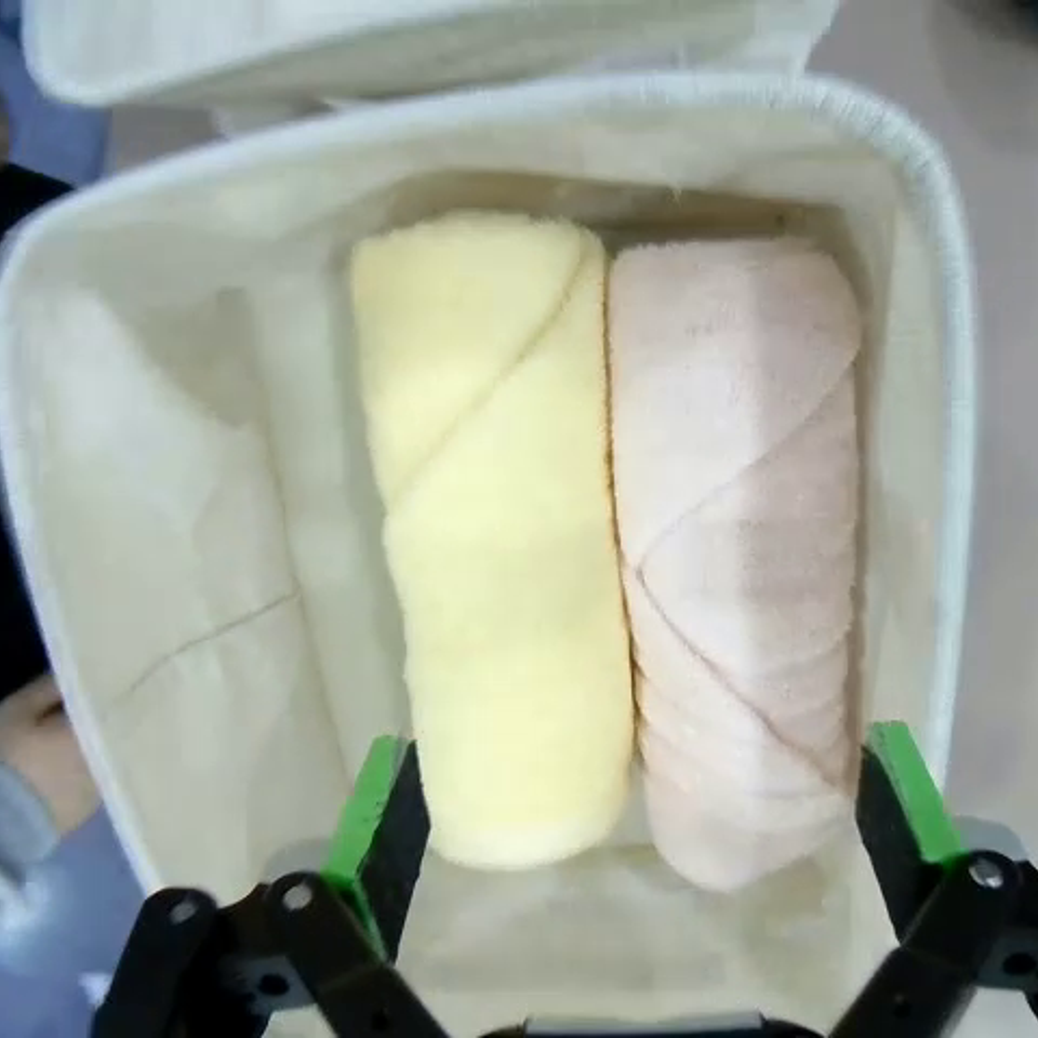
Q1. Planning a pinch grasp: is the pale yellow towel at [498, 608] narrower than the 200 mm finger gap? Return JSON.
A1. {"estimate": true}

